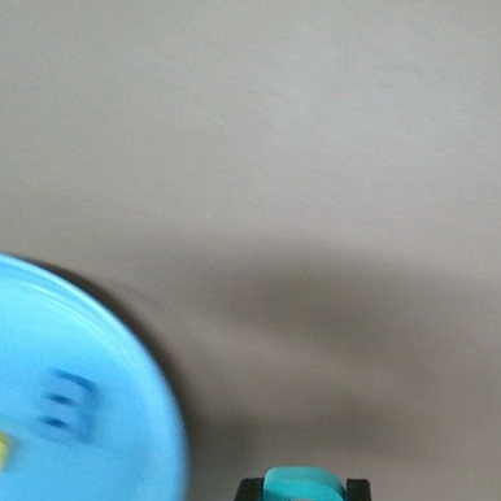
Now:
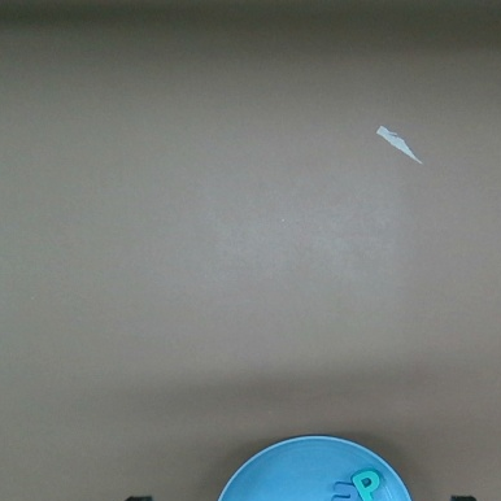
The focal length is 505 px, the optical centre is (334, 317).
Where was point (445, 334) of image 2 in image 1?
[365, 157]
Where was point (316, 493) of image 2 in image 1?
[26, 377]
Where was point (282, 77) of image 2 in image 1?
out of view
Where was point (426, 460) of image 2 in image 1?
[251, 388]
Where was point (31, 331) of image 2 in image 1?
out of view
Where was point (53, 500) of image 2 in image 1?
out of view
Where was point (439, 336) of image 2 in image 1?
[350, 158]
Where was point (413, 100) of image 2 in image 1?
out of view
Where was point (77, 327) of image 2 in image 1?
out of view
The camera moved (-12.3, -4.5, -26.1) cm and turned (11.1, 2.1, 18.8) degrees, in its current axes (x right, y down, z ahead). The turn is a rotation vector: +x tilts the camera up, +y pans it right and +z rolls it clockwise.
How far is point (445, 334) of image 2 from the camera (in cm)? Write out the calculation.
Match in image 1: (365, 157)
Lens distortion: small
Without the rotation = (365, 157) rotated by (-11.1, -2.1, -18.8) degrees = (310, 260)
Shift in x = 310 - 445 = -135 px
Pixels from centre = 310 - 334 = -24 px
Depth = (focal length * move right - pixels from centre * move ahead) / shift = (505 * (-12.3) - (-24) * (-26.1)) / (-135) = (-6211.5 - 626.4) / (-135) = -6837.9 / (-135) = 50.7 cm
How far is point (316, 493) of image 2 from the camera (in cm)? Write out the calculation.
Match in image 1: (26, 377)
Lens distortion: small
Without the rotation = (26, 377) rotated by (-11.1, -2.1, -18.8) degrees = (35, 591)
Shift in x = 35 - 316 = -281 px
Pixels from centre = 35 - 334 = -299 px
Depth = (focal length * move right - pixels from centre * move ahead) / shift = (505 * (-12.3) - (-299) * (-26.1)) / (-281) = (-6211.5 - 7803.9) / (-281) = -14015.4 / (-281) = 49.9 cm
